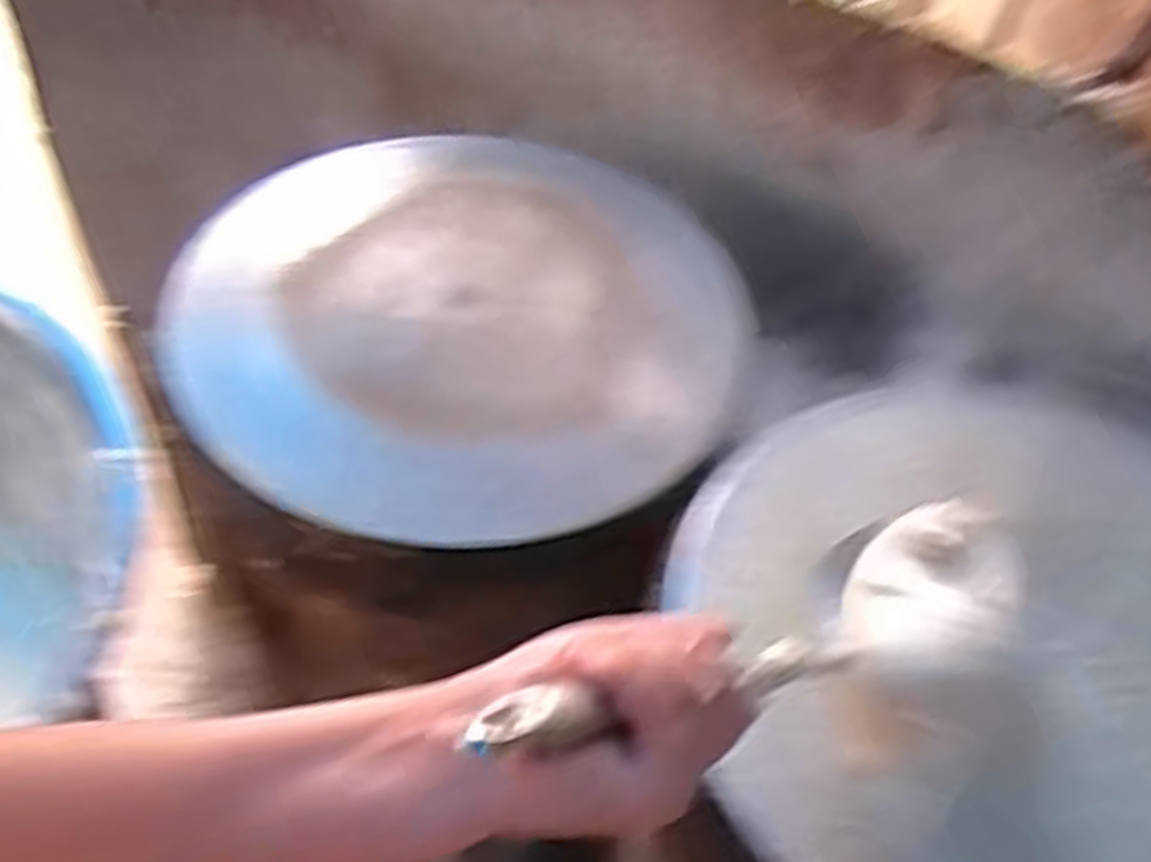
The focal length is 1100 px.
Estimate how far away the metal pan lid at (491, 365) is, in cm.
73.7
